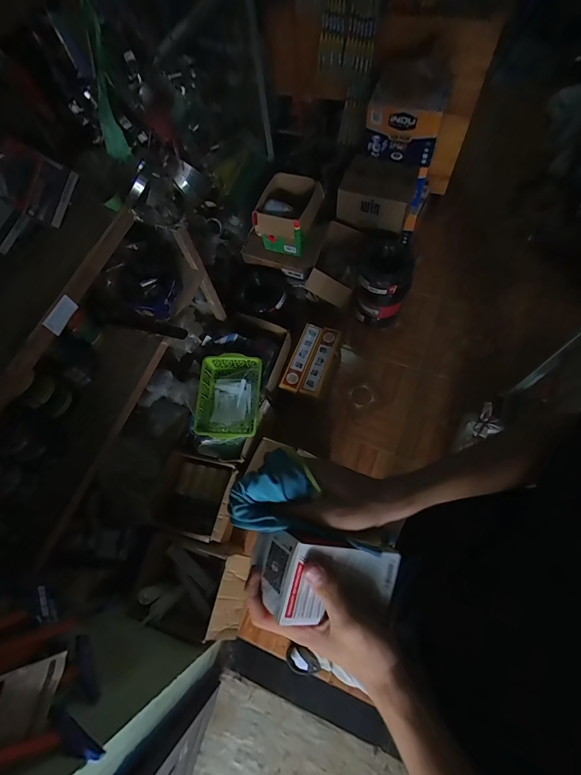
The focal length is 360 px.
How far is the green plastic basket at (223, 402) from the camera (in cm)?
129.1
